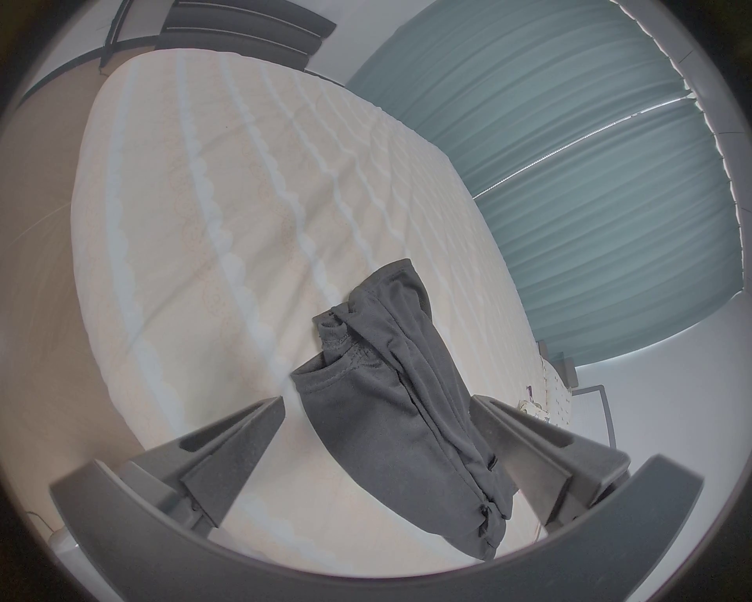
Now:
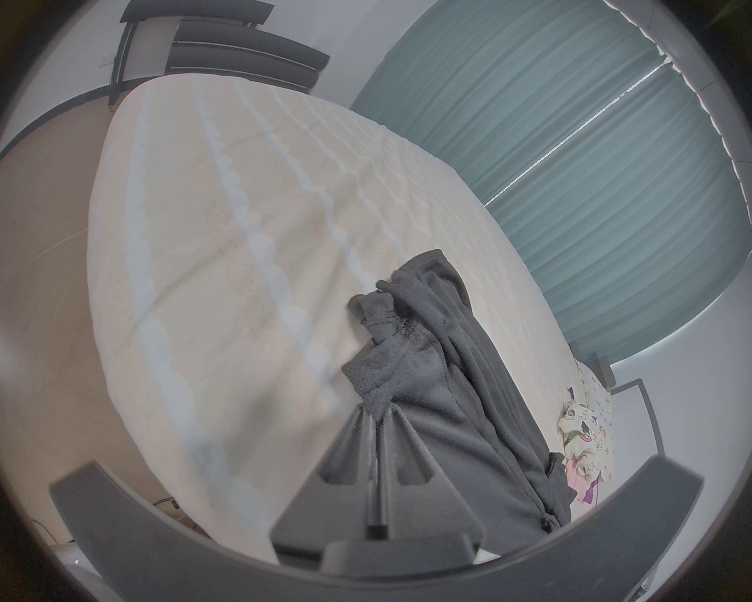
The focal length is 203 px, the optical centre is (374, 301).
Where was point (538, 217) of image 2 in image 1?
[525, 216]
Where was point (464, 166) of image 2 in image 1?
[459, 155]
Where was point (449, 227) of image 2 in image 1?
[427, 228]
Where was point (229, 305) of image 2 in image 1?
[206, 326]
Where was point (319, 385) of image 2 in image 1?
[281, 389]
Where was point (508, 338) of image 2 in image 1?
[468, 340]
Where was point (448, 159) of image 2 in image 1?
[445, 145]
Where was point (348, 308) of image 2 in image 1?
[311, 321]
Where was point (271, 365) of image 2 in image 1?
[242, 375]
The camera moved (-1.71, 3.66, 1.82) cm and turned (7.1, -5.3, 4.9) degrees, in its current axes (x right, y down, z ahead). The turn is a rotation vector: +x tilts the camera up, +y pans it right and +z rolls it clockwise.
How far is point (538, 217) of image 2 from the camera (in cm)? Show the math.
Match in image 1: (525, 216)
Lens distortion: too large to triangulate
Estimated depth ≈ 112.8 cm
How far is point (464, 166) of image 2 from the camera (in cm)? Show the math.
Match in image 1: (459, 155)
Lens distortion: too large to triangulate
Estimated depth ≈ 130.2 cm
